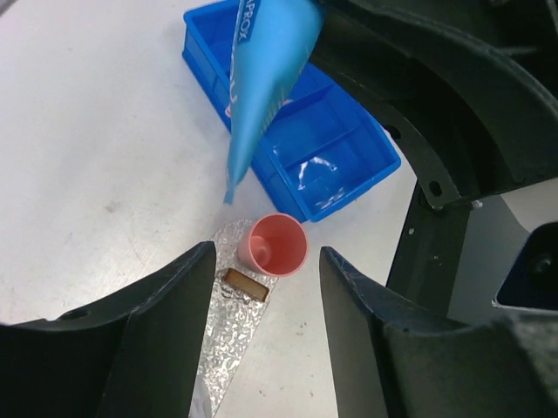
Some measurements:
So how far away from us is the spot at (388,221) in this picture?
24.4 in
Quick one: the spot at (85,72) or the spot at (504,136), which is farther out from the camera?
the spot at (85,72)
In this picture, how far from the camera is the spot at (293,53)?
4.8 in
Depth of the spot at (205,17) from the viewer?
19.5 in
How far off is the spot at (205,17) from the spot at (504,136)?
19.5 in
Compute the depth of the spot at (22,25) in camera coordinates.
18.8 in
